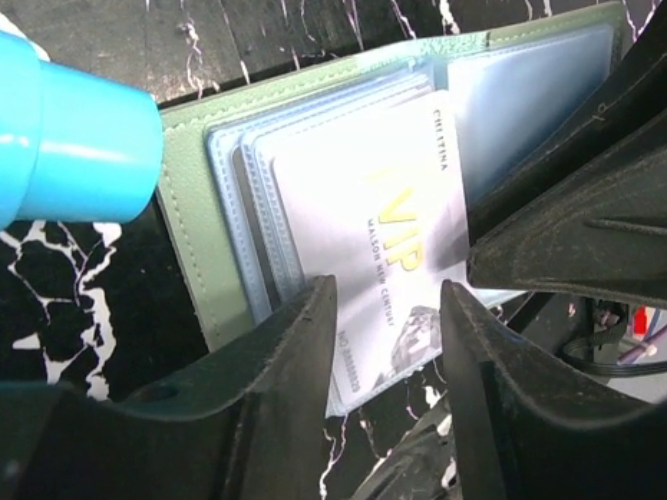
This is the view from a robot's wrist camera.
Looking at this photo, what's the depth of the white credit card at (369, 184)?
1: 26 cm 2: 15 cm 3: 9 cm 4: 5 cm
2
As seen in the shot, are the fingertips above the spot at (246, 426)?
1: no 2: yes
2
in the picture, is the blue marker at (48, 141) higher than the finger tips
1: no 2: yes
2
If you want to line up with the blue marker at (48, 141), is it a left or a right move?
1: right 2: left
2
